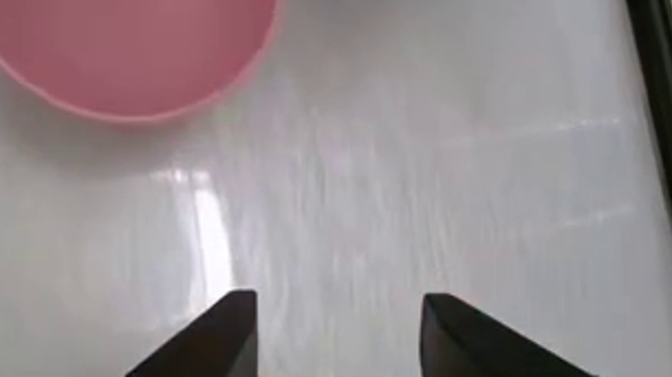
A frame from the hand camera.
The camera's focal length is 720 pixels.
- Point (664,316) is how far from point (450,210) (inches)?
- Roughly 7.0 in.
- Is it the case that point (14,281) lies farther from the camera than point (280,89)?
- No.
- For this image, determine the depth of point (637,243). Give it in inches.
- Roughly 20.6 in.
- Does point (373,298) or point (664,316) sit farther from the camera?
- Point (664,316).
- Quick one: depth of point (450,210) (inches)?
- Roughly 18.8 in.
- Could you estimate how far point (23,124) is from the camera (inches)?
- Roughly 14.9 in.
